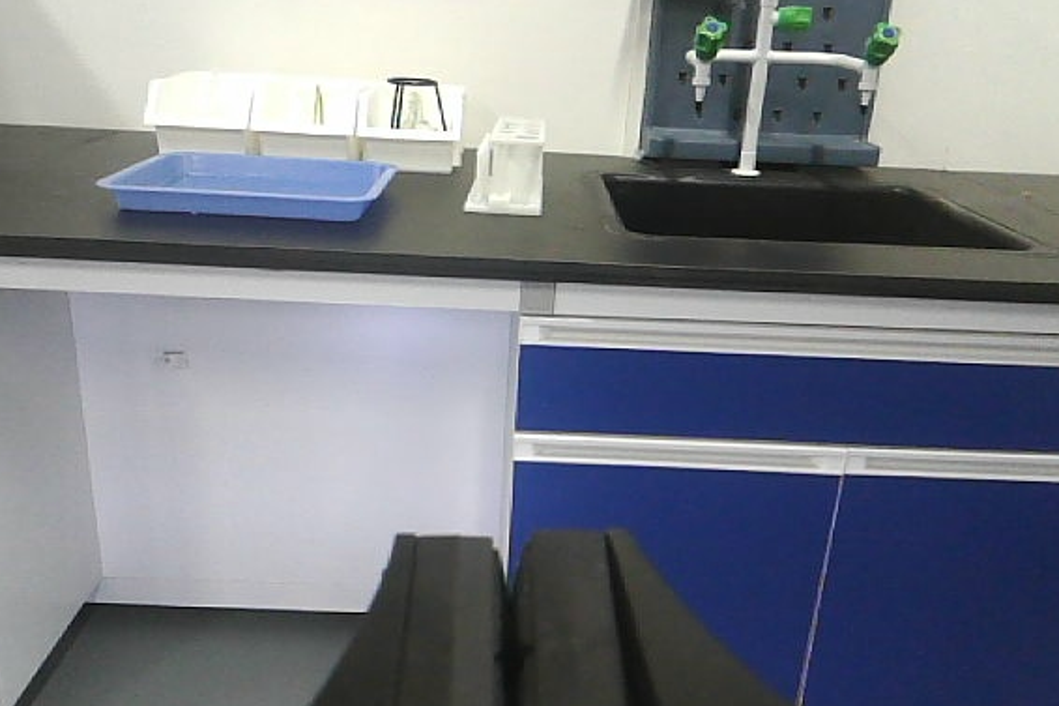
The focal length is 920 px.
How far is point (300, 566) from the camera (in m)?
1.578
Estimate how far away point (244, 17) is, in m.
1.617
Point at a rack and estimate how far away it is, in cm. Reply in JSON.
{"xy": [509, 167], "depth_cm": 119.8}
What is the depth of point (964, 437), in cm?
108.5
